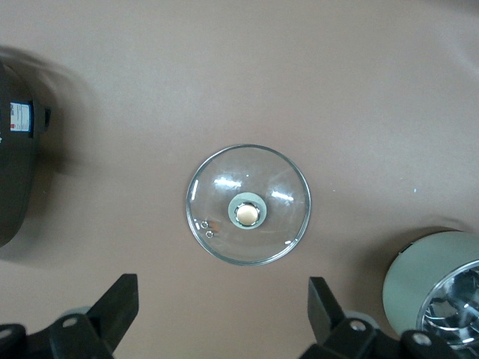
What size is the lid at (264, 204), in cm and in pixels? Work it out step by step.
Actual span: about 23.9 cm
Edges: (187, 204), (310, 204)
Span in the image = 310 - 187 = 123 px
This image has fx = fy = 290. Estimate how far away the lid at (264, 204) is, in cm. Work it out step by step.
Distance = focal length * actual span / span in the image = 290 * 23.9 / 123 = 56.3 cm
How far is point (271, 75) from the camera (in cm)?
53.3
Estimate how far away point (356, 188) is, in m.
0.558
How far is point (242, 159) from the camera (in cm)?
55.4
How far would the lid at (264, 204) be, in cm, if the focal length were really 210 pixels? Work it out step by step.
Distance = focal length * actual span / span in the image = 210 * 23.9 / 123 = 40.8 cm
